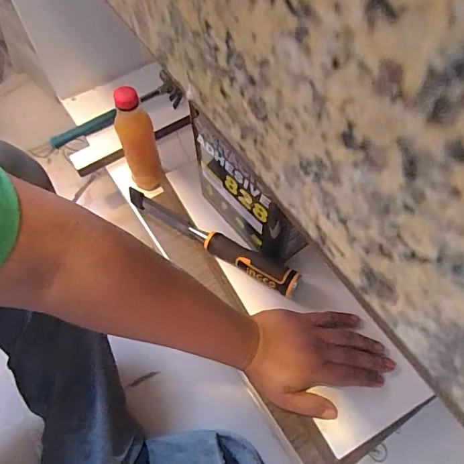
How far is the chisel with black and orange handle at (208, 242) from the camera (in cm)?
57.0
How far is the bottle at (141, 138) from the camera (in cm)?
61.0
